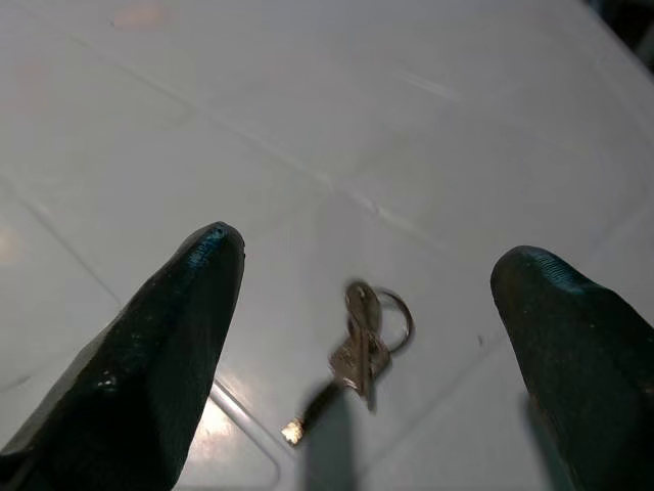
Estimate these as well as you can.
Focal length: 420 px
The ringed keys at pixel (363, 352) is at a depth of 0.150 meters.
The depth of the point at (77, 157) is 0.233 meters.
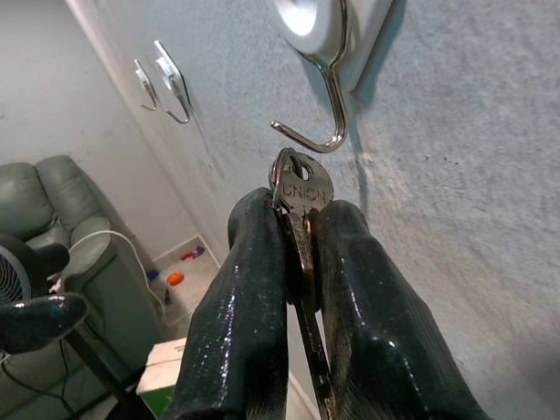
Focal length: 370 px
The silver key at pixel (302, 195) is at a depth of 0.110 meters.
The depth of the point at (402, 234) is 0.122 meters.
